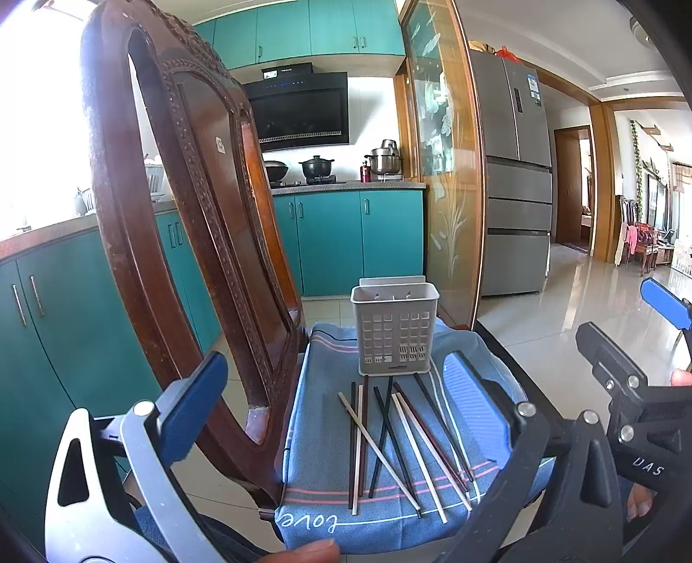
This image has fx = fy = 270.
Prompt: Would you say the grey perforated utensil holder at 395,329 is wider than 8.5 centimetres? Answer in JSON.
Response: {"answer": true}

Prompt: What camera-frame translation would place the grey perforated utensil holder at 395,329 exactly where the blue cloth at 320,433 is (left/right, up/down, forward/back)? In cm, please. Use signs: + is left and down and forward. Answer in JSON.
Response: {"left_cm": 11.8, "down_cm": 13.5, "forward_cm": -9.2}

